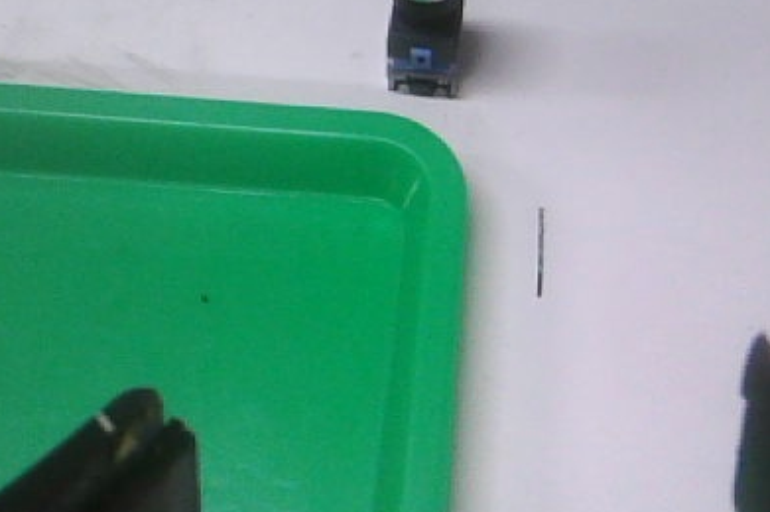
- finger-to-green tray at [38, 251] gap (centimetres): 29.4
